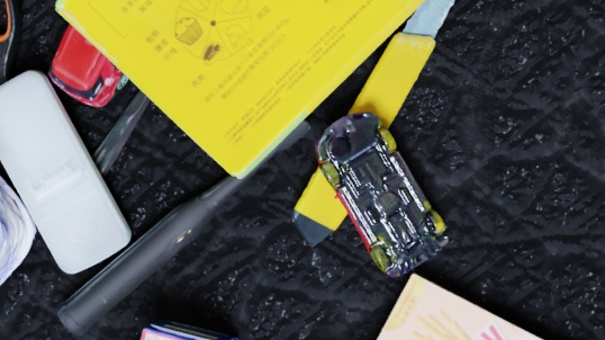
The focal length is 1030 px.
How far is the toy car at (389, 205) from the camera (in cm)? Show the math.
Edge pixels: (334, 121), (422, 264)
Real span across the view ≈ 10.5 cm
Apparent span = √((422 − 334)² + (264 − 121)²) = 168 px
Depth = focal length × real span ÷ apparent span = 1030 × 10.5 ÷ 168 = 64.4 cm
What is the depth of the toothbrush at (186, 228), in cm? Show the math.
Edge pixels: (62, 325), (305, 121)
Real span across the view ≈ 21.2 cm
Apparent span = √((305 − 62)² + (325 − 121)²) = 317 px
Depth = focal length × real span ÷ apparent span = 1030 × 21.2 ÷ 317 = 68.9 cm
